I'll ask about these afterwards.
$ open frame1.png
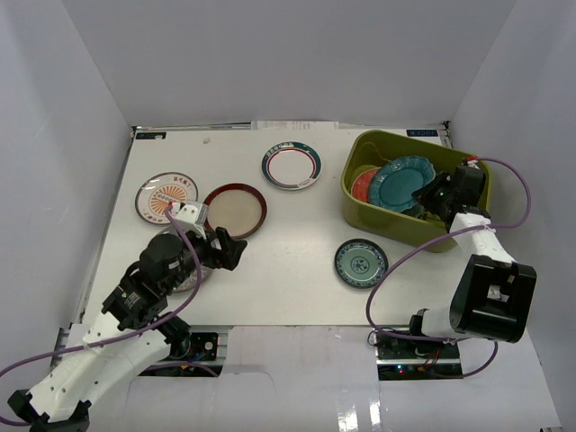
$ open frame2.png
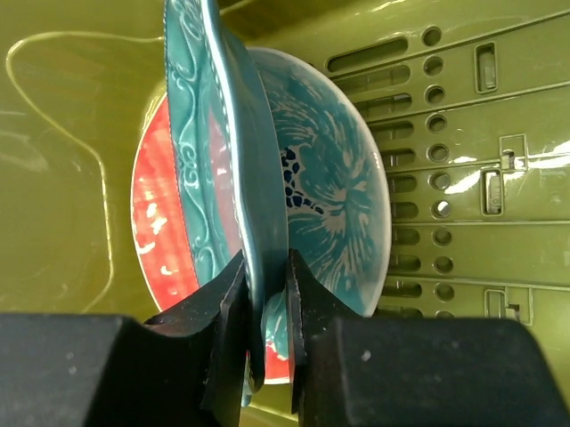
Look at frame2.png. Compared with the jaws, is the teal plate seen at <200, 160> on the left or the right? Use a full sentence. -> To reach the teal plate seen at <200, 160>, the hand has to go left.
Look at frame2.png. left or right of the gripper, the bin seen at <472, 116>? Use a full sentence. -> Relative to the gripper, the bin seen at <472, 116> is on the right.
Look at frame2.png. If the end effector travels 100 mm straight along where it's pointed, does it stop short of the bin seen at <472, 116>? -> No.
